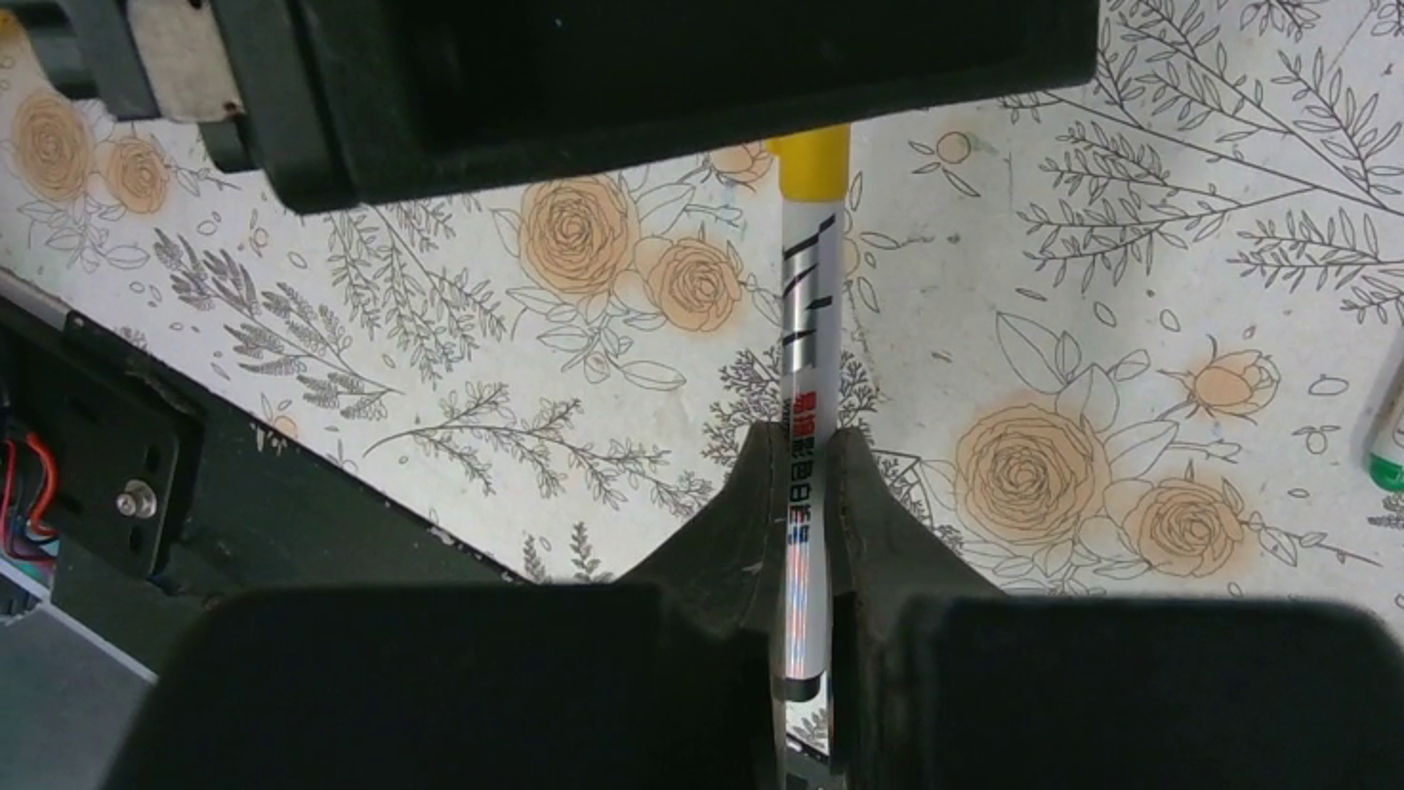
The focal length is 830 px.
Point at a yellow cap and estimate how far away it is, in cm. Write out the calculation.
Position in the image: (811, 153)
Endpoints: (779, 175), (848, 161)
Size in the image = sqrt((848 - 779)**2 + (175 - 161)**2) = 70 px
True size ~ 1.1 cm
Distance = focal length * true size / size in the image = 830 * 1.1 / 70 = 13.0 cm
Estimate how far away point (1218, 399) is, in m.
0.204
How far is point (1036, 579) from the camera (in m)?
0.224
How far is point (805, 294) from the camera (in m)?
0.132
